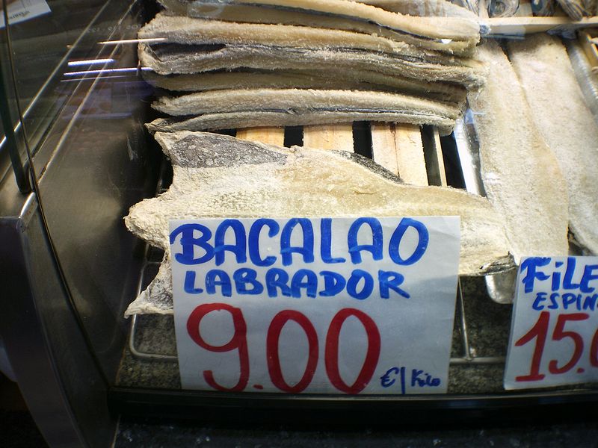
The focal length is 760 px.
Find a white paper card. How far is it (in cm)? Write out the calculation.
Pixel: (315, 304)
Edge pixels: (174, 304), (454, 302)
Size in pixels = sqrt((454 - 174)**2 + (304 - 302)**2) = 280 px
True size ~ 29.3 cm
Distance from the camera = focal length * true size / size in pixels = 760 * 29.3 / 280 = 79.5 cm
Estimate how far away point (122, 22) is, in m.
0.964
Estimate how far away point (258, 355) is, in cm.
82.2
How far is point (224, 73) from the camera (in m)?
0.988
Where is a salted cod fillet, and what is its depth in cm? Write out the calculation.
Pixel: (295, 194)
Edge pixels: (134, 206), (492, 209)
Size in pixels = sqrt((492 - 134)**2 + (209 - 206)**2) = 358 px
True size ~ 40.6 cm
Distance from the camera = focal length * true size / size in pixels = 760 * 40.6 / 358 = 86.2 cm
